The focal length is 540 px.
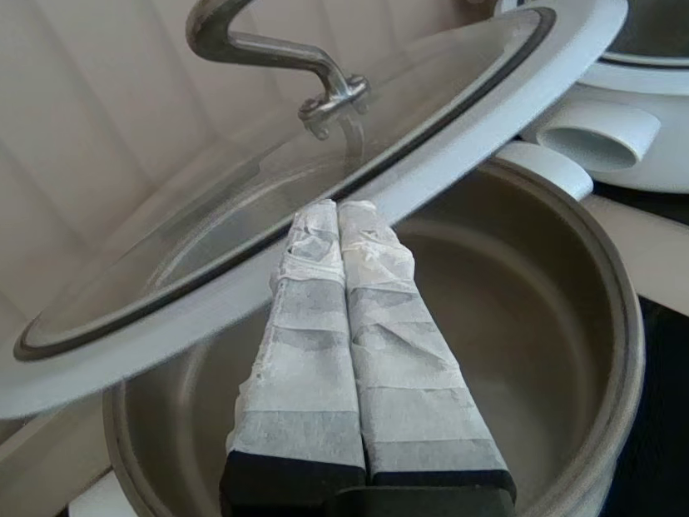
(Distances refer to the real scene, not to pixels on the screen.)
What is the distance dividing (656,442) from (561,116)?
9.32 inches

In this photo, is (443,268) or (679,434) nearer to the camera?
(679,434)

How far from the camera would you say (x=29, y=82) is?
0.348 m

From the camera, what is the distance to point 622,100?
0.408 metres

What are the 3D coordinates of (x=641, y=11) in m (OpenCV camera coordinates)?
(0.288, -0.241, 0.545)

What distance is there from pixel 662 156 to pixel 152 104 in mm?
391

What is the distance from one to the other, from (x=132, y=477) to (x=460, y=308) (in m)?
0.265

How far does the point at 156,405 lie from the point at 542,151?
326mm

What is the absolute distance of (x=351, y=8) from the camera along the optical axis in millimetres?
500

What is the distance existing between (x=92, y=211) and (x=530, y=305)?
0.346 metres

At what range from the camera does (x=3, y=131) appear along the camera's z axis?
0.350 metres

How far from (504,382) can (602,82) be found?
229 mm

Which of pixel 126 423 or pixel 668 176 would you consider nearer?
pixel 126 423

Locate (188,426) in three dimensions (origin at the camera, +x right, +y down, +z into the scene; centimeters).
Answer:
(-11.3, 12.1, 37.9)

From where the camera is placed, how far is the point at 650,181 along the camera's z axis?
0.436 metres

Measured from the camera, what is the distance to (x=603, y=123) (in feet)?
1.322

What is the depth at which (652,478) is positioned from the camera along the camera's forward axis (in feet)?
1.073

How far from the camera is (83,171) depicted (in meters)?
0.402

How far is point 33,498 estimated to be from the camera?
1.347ft

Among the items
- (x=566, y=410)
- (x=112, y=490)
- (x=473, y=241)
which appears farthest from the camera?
(x=473, y=241)

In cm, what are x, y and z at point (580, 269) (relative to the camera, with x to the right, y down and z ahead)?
(14.2, 0.6, 34.0)

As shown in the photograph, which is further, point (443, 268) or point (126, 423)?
point (443, 268)

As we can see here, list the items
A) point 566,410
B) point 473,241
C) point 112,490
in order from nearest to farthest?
point 112,490 → point 566,410 → point 473,241
